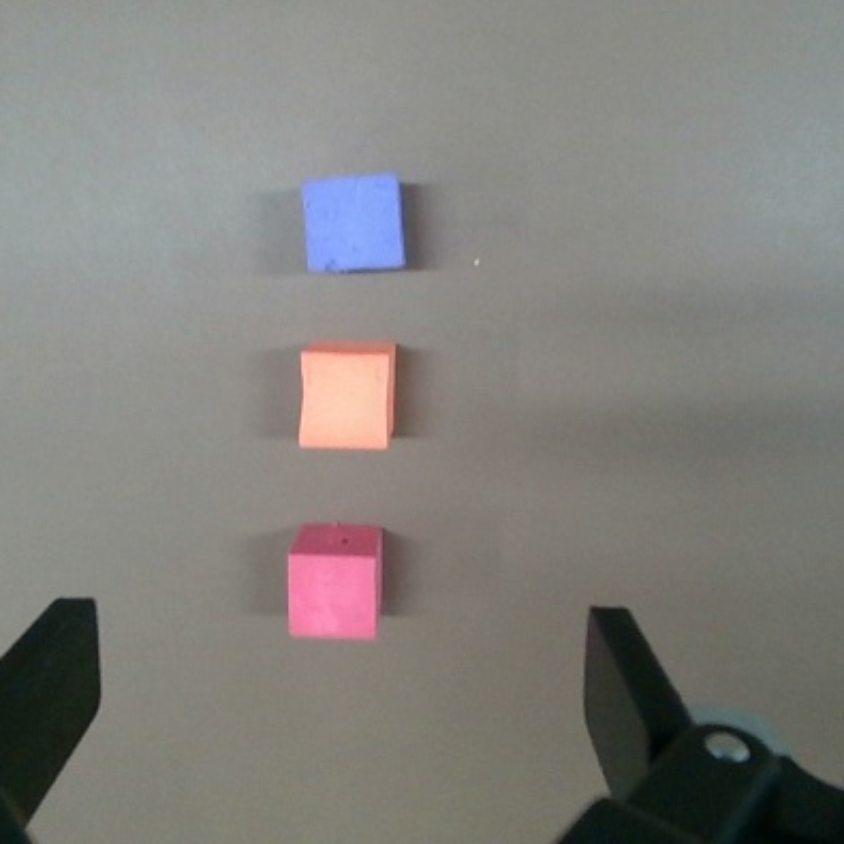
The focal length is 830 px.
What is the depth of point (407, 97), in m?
0.577
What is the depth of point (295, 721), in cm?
63.7
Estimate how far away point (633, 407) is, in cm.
59.6
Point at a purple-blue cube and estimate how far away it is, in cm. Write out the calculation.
Position in the image: (353, 214)
Edge pixels: (307, 227), (402, 220)
Span in the image = √((402 - 307)² + (227 - 220)²) = 95 px
True span ≈ 6.2 cm
Depth = focal length × true span / span in the image = 830 × 6.2 / 95 = 54.2 cm
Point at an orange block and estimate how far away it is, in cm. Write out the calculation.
Position in the image: (349, 374)
Edge pixels: (305, 394), (395, 396)
Span in the image = √((395 - 305)² + (396 - 394)²) = 90 px
True span ≈ 5.8 cm
Depth = focal length × true span / span in the image = 830 × 5.8 / 90 = 53.5 cm
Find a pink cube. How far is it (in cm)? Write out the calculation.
Position in the image: (334, 556)
Edge pixels: (335, 524), (335, 637)
Span in the image = 637 - 524 = 113 px
True span ≈ 7.9 cm
Depth = focal length × true span / span in the image = 830 × 7.9 / 113 = 58.0 cm
